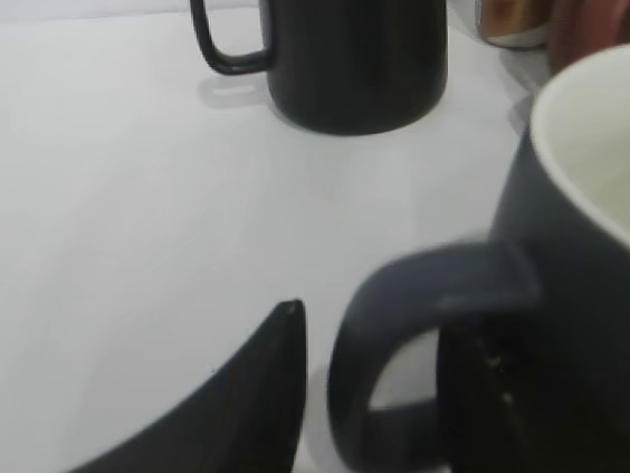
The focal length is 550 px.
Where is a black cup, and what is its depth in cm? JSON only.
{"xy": [353, 57], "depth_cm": 22.9}
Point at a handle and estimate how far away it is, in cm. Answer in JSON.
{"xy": [422, 292], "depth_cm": 9.2}
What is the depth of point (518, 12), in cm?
30.0
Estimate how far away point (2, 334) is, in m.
0.169
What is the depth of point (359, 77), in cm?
23.3
